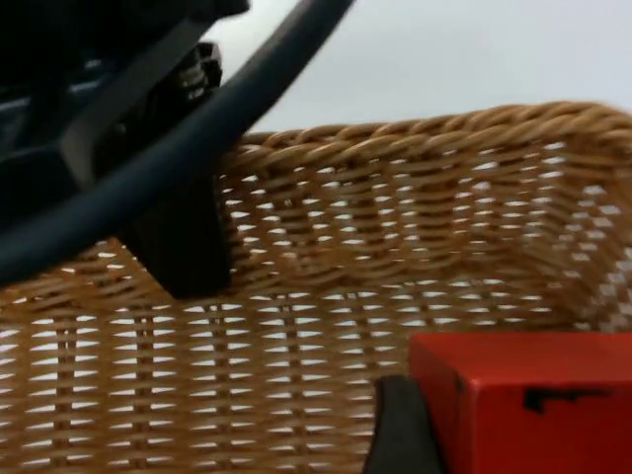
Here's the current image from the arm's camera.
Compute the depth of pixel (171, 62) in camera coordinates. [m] 0.155
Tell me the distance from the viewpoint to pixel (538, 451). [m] 0.073
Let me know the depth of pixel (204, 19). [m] 0.157
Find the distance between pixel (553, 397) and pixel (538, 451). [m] 0.007
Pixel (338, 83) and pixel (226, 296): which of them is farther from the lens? pixel (338, 83)
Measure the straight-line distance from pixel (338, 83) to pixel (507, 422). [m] 0.455
